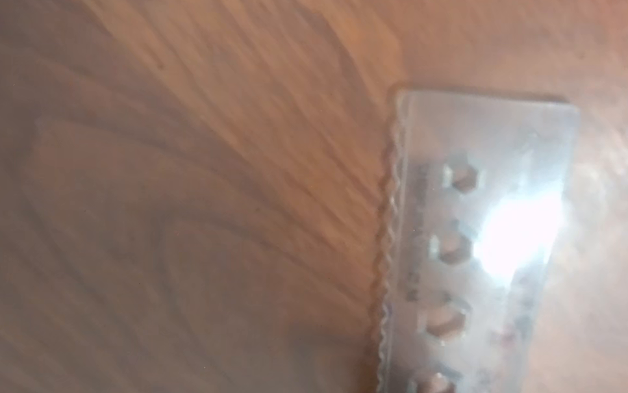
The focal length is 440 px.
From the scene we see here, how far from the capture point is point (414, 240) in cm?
8.2

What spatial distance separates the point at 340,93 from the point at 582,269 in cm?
5.7

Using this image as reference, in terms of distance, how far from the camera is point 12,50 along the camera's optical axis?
81 millimetres

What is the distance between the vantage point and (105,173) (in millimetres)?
87

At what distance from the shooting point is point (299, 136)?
0.256 ft

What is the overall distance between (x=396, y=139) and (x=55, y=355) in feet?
0.279

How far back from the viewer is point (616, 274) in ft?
0.255

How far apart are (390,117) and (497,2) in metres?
0.025

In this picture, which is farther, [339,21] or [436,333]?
[436,333]

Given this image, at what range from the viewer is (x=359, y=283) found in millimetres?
88

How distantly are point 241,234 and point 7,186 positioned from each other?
0.042 meters

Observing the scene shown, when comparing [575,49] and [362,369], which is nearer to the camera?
[575,49]

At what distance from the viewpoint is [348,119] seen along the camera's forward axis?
75mm

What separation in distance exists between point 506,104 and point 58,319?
0.320 ft

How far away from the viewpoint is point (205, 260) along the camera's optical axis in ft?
0.300

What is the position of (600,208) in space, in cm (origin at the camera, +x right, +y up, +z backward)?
(5.4, -0.2, -7.3)

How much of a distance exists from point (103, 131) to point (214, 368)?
0.168ft

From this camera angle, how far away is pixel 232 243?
8.9cm

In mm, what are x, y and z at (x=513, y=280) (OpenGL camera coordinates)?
(40, -16, -82)

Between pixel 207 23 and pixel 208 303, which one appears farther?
pixel 208 303

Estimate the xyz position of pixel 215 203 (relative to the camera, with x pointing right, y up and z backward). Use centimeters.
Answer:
(-1.7, -0.1, -8.6)
